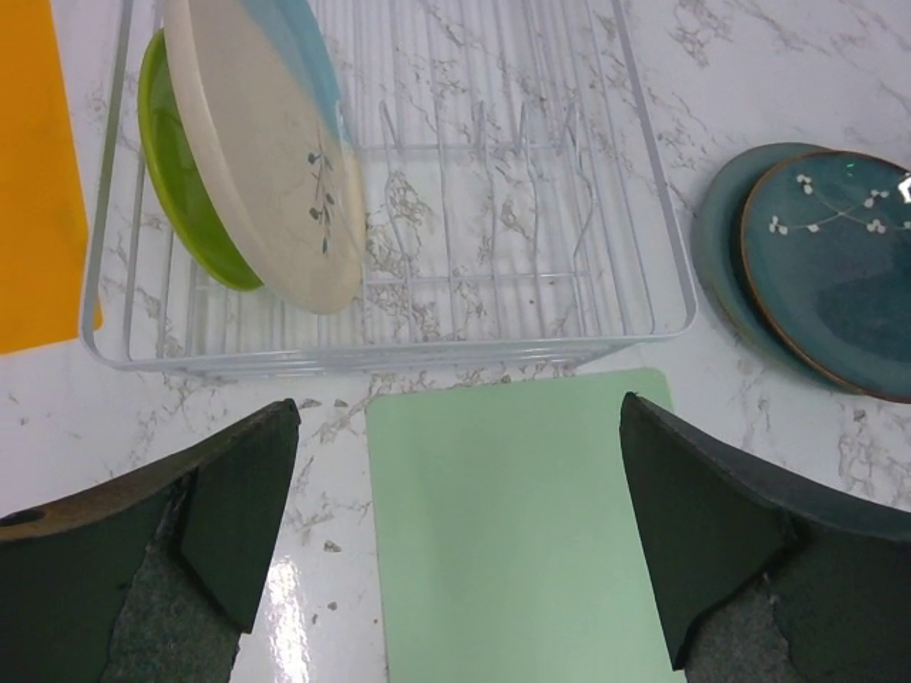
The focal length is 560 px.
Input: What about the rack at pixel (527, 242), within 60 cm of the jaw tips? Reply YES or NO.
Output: YES
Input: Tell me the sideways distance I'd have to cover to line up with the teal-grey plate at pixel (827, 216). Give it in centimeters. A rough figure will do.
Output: right 30 cm
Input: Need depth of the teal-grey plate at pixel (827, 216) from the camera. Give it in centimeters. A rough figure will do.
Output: 45 cm
